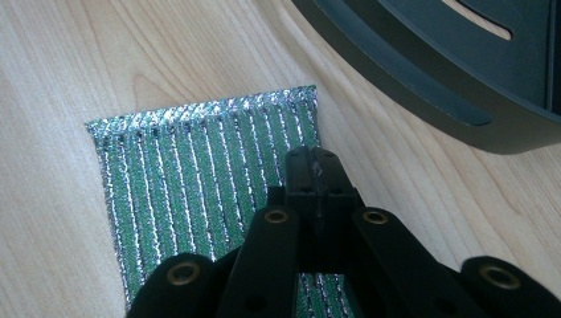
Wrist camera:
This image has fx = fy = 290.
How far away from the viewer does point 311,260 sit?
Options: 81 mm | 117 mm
81 mm
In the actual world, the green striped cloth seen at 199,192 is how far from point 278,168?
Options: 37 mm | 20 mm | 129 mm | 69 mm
37 mm
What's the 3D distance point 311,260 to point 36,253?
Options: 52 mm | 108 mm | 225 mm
108 mm
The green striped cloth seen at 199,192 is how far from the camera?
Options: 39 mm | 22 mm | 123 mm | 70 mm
123 mm
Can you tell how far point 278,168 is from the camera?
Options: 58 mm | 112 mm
112 mm
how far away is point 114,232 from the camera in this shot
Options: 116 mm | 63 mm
116 mm
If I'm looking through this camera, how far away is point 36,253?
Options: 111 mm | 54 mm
111 mm
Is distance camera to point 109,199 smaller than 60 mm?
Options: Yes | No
No
